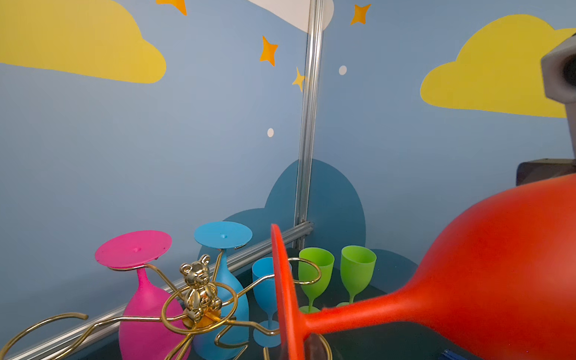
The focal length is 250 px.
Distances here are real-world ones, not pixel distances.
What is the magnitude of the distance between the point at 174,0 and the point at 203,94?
155 mm

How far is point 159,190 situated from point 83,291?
0.218 m

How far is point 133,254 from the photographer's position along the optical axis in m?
0.277

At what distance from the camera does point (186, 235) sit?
0.619m

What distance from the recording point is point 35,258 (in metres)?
0.414

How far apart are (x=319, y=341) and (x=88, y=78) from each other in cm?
51.4

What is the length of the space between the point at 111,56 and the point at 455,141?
0.729 metres

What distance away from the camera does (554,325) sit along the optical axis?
7.2 centimetres

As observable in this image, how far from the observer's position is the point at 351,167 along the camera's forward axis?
2.636 ft

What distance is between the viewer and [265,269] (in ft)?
1.750

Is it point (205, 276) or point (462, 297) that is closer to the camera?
point (462, 297)

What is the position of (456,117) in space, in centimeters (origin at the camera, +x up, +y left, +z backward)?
(13.7, -41.0, -60.9)

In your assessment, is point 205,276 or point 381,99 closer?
point 205,276

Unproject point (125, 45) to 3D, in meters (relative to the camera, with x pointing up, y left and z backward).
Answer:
(0.208, 0.273, -0.460)

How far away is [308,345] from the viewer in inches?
3.24

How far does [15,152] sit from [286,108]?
1.941 feet

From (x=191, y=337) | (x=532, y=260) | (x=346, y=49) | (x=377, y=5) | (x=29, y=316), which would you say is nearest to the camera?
(x=532, y=260)

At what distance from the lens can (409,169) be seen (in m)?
0.689

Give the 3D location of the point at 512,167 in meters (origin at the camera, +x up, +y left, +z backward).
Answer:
(0.024, -0.506, -0.549)

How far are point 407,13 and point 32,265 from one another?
908 mm

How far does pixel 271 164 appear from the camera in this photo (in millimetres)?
800

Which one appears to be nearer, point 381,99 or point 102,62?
point 102,62

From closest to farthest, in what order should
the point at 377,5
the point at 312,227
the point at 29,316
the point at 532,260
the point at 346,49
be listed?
the point at 532,260, the point at 29,316, the point at 377,5, the point at 346,49, the point at 312,227
